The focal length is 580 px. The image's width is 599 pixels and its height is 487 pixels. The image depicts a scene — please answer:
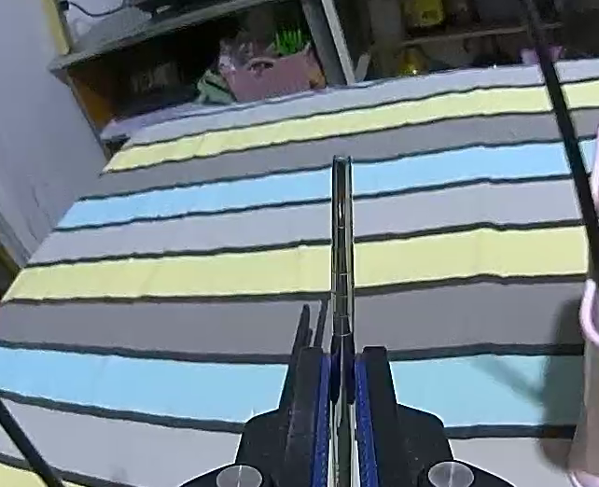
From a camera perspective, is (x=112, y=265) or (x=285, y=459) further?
(x=112, y=265)

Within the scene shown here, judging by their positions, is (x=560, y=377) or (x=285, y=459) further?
(x=560, y=377)

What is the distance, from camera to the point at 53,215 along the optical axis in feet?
4.726

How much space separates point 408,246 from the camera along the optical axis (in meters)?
0.386

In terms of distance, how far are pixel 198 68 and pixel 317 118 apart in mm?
1025

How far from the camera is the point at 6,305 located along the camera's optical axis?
49.4 centimetres

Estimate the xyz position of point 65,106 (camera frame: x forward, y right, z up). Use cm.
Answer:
(143.4, -63.6, 36.2)

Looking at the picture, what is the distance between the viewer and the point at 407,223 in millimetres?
404

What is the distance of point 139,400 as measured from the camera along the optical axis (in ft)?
1.175

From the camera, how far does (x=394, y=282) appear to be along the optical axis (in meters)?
0.364

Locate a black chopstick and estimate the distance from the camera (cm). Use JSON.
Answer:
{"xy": [555, 100], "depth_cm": 15.0}

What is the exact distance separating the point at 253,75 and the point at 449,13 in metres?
0.575

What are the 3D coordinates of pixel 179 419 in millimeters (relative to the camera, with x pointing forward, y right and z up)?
(335, -74, -107)

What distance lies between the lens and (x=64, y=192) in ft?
4.811

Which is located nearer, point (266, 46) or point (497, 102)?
point (497, 102)

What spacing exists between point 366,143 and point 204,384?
26.7cm

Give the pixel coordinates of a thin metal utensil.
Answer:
[342, 230]

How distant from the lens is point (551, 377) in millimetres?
273

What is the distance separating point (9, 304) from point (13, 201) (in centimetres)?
97.4
